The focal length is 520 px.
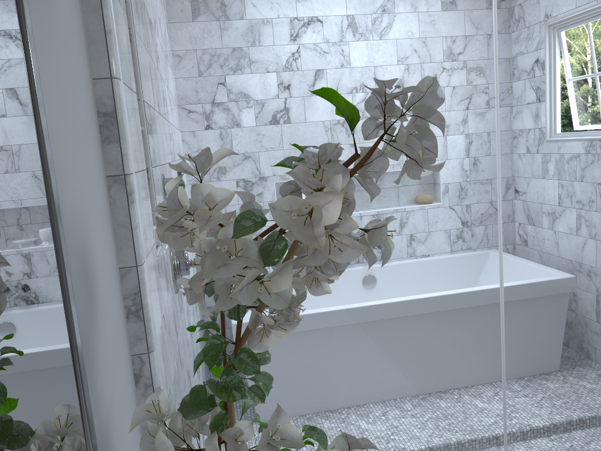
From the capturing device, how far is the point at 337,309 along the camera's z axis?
4208mm

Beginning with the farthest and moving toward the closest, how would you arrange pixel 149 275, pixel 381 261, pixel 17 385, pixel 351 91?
1. pixel 351 91
2. pixel 381 261
3. pixel 149 275
4. pixel 17 385

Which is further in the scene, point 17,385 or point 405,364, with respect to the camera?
point 405,364

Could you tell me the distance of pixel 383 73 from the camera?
5.47 metres

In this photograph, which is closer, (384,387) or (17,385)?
(17,385)

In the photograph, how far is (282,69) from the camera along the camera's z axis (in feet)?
18.6

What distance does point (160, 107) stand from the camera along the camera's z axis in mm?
4643

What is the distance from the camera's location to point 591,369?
366 cm

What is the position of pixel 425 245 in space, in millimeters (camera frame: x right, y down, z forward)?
(1178, 185, 4892)

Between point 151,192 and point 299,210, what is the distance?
383 centimetres

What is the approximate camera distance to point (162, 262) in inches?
155

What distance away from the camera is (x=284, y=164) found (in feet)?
1.80

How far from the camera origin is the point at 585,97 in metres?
4.64

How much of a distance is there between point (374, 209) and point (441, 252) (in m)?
0.77

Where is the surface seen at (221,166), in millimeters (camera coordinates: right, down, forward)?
(-843, -630, 5561)

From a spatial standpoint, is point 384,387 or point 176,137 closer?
point 384,387

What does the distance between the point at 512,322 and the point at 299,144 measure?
9.05 ft

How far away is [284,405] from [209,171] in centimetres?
262

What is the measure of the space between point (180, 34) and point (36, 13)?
223 inches

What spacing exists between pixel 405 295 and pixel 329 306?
704 mm

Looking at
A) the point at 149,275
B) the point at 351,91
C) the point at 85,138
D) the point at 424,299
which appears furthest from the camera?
the point at 351,91

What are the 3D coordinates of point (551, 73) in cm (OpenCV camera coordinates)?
(234, -142, 486)

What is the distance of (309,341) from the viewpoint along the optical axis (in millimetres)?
4202
